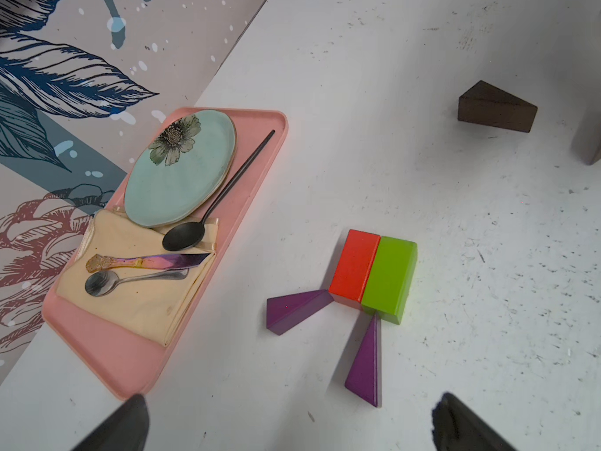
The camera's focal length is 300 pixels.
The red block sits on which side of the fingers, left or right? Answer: Right
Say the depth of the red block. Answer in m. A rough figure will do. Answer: 0.25 meters
